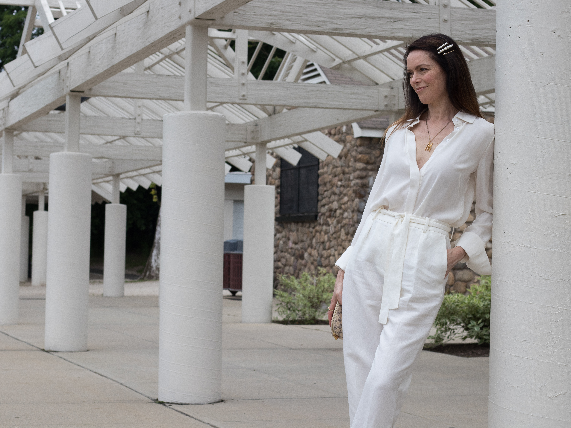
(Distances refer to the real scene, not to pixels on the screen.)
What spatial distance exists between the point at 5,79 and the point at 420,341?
262 inches

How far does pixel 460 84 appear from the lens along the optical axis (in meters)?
2.59

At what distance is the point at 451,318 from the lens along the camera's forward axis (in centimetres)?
826

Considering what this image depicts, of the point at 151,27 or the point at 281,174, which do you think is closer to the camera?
the point at 151,27

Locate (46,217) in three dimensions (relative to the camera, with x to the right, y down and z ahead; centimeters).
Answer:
(-620, 8, 2001)

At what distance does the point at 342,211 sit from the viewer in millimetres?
14793

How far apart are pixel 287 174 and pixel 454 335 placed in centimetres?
906

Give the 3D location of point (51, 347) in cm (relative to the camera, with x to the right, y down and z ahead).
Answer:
(-241, 137, 795)

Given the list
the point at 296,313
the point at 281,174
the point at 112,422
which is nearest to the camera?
the point at 112,422

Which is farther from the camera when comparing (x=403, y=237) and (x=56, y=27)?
(x=56, y=27)

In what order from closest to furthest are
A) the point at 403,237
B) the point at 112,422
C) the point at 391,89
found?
the point at 403,237 → the point at 112,422 → the point at 391,89

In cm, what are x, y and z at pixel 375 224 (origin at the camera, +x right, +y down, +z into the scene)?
(30, 4, 261)

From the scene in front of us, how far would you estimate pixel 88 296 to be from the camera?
34.3ft

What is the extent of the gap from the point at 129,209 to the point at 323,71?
65.4 ft

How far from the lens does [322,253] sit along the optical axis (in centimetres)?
1562

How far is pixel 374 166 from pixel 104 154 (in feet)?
16.0

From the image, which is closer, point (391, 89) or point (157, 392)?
point (157, 392)

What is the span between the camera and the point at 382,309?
98.3 inches

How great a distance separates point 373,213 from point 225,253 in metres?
15.9

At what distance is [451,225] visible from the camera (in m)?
2.61

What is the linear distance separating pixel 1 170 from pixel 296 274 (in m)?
6.40

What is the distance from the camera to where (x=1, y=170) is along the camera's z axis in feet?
41.0

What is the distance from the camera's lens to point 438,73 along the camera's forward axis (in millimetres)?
2571
